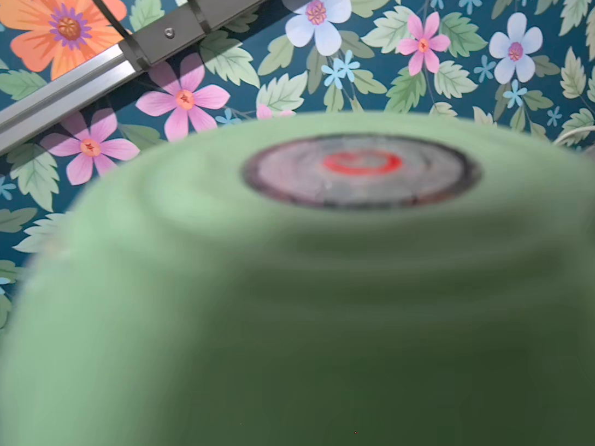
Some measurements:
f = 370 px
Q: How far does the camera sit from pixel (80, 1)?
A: 45.2 centimeters
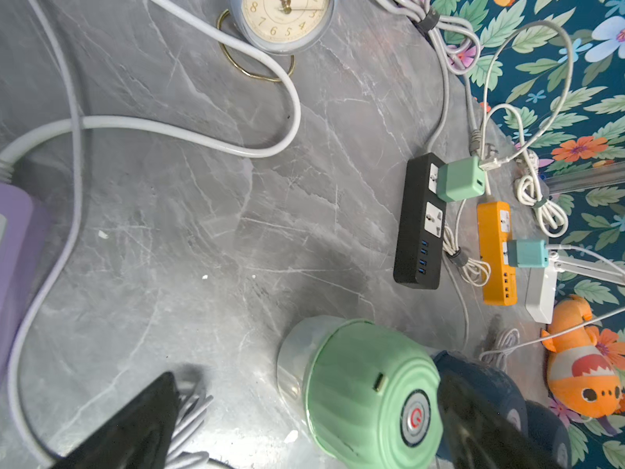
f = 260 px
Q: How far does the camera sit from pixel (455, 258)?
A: 37.6 centimeters
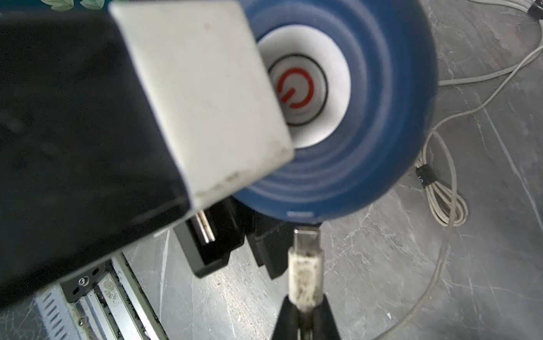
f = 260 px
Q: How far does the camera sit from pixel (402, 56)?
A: 5.8 centimeters
